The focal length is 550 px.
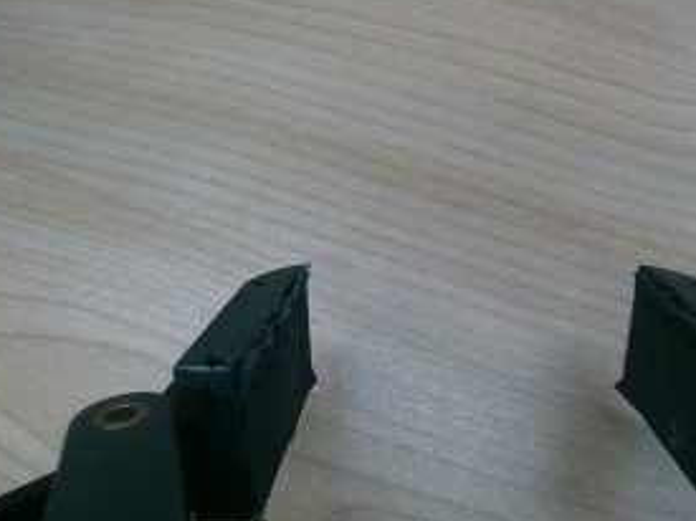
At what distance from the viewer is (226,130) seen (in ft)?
0.482

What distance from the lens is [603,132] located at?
13.6 cm

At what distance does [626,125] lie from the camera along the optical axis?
136mm

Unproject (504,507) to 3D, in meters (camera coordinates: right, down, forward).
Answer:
(0.029, 0.046, 0.098)

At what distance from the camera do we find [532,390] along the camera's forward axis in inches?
4.23

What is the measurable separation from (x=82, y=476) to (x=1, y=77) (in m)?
0.145

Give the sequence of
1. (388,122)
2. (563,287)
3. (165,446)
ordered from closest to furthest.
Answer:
(165,446) < (563,287) < (388,122)

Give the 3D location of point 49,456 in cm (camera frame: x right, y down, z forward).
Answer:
(-5.7, 3.8, 11.2)

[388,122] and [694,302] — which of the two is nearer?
[694,302]

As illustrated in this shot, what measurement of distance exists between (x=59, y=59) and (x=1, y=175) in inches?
1.56

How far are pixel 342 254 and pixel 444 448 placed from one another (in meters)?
0.048

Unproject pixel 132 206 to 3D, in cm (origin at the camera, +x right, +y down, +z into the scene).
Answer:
(-5.0, -1.3, 13.8)

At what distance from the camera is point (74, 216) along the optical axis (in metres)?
0.138

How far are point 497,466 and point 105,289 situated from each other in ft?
0.301

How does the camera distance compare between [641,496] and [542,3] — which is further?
[542,3]

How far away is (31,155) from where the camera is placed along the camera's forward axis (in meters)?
0.148

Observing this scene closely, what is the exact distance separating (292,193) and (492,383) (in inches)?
2.55

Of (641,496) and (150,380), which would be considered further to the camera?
(150,380)

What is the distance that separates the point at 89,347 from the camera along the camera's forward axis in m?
0.122

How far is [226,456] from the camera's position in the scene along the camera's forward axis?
6.6 centimetres

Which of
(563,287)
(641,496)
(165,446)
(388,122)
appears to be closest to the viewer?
(165,446)

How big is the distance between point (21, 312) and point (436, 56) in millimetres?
119

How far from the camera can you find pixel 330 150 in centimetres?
14.1
